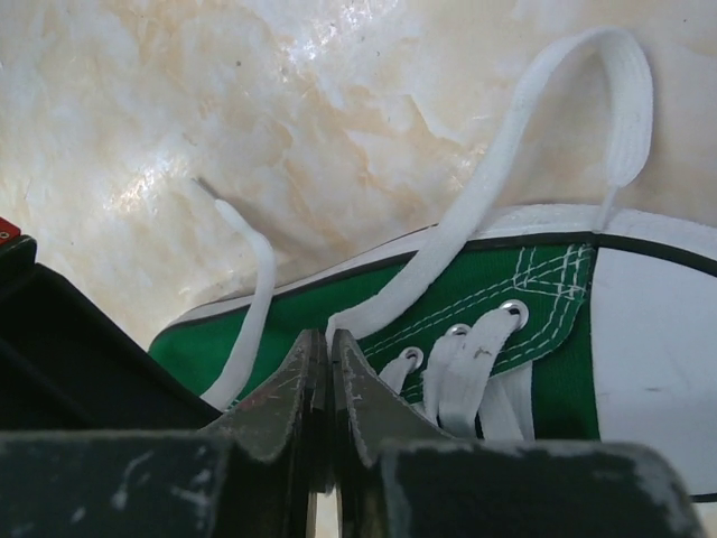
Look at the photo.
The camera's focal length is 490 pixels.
Query: Please tell me the depth of the spot at pixel (199,317) as seen from the camera. Tell me briefly.
Result: About 8.5 inches.
Query: camera to the spot at pixel (126,369) distance pls
Tell me briefly.
Result: Roughly 5.2 inches from the viewpoint.
Query: Which is closest to the camera between the white toe cap located at (695,359) and the spot at pixel (124,197)? Answer in a sentence.
Result: The white toe cap located at (695,359) sits closer.
Query: checking depth order, the spot at pixel (179,108) or the spot at pixel (344,92) nearer the camera? Answer in a sentence.
Result: It looks like the spot at pixel (344,92) is nearer.
Query: Checking: how far is the spot at pixel (298,302) from my camera right now? Tell me briefly.
Result: Approximately 7.5 inches.
Query: Depth to the spot at pixel (80,281), please. Answer in a sentence.
Result: Its depth is about 11.7 inches.
